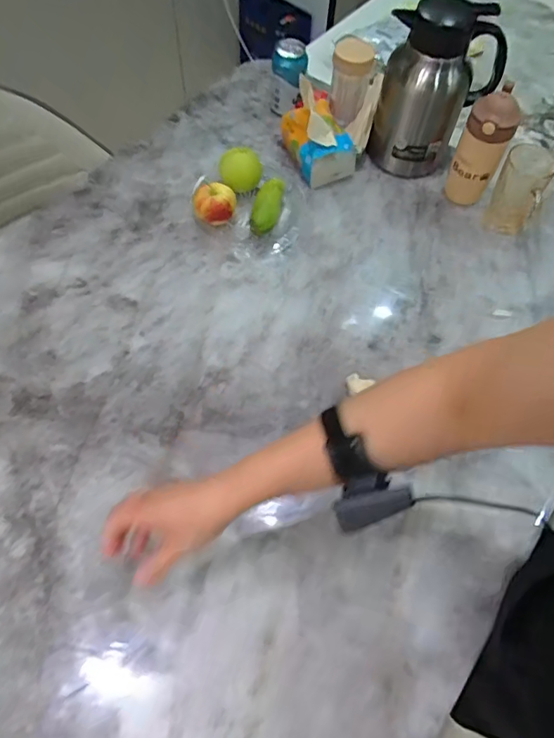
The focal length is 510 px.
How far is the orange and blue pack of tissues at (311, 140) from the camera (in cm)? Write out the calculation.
Endpoints: (300, 76), (354, 171)
Real span ≈ 19.3 cm
Span in pixels = √((354 − 300)² + (171 − 76)²) = 109 px
Distance from the camera = focal length × real span / span in pixels = 510 × 19.3 / 109 = 90.3 cm
